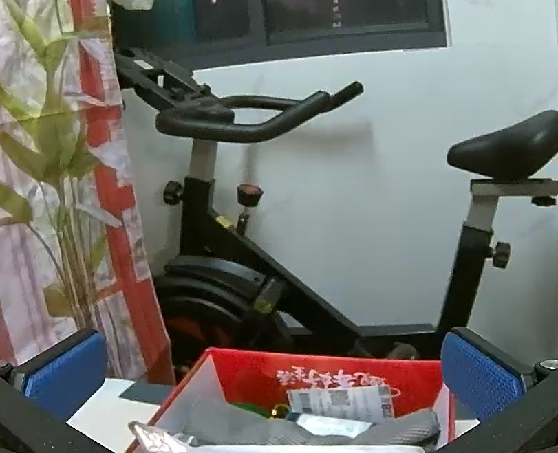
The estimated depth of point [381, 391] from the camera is 58.9 cm.
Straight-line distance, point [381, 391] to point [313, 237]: 79.4 cm.
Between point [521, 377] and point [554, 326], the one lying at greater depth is point [554, 326].
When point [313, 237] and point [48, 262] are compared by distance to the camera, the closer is point [48, 262].
